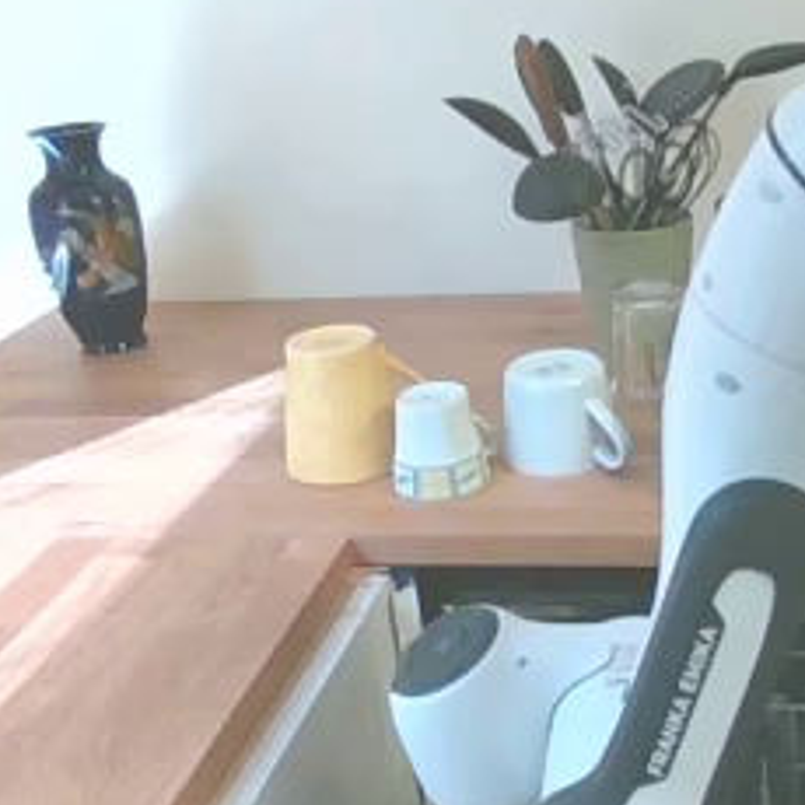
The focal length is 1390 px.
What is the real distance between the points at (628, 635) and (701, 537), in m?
0.170
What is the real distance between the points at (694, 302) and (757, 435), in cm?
6.6
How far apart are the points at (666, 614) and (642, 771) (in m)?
0.080
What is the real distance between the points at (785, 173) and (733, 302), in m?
0.059
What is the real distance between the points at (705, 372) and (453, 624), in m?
0.235
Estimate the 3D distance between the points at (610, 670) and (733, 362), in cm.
21.1
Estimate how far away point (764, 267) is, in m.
0.581
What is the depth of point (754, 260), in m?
0.584
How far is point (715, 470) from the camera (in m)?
0.602
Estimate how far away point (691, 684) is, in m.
0.618
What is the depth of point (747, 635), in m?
0.610
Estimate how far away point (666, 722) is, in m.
0.627
